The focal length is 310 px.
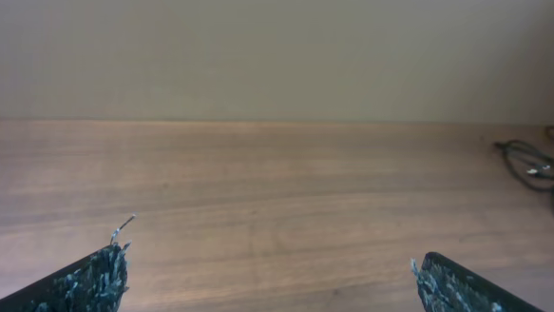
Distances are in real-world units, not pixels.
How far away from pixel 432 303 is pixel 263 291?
279 mm

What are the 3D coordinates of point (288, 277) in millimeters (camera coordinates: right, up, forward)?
(13, -141, 358)

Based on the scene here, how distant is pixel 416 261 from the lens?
15.86 inches

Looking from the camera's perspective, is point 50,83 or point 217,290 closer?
point 217,290

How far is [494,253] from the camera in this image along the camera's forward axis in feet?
1.414

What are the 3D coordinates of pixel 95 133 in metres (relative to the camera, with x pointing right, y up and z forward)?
(-0.316, 0.039, 0.534)

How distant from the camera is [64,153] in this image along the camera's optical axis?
1.578ft

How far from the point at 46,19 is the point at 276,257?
1.626 feet

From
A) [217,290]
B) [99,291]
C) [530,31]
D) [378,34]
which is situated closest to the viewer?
[99,291]

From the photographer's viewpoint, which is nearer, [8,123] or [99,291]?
[99,291]

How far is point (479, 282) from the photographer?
71 mm

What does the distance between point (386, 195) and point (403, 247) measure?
0.106m

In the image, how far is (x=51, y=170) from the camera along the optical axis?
1.465 ft

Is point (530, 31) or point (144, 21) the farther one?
point (530, 31)

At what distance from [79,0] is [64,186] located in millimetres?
282

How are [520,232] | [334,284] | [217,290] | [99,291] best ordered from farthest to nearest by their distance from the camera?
[520,232] → [334,284] → [217,290] → [99,291]

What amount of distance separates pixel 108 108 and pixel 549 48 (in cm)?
95.7

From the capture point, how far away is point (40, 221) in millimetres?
374

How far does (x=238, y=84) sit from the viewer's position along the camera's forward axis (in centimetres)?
59.5

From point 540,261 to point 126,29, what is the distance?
716 mm

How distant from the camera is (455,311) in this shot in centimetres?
7.9

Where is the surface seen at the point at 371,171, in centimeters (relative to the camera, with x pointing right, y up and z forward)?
(16.8, -2.8, 55.2)

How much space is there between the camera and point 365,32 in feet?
1.924
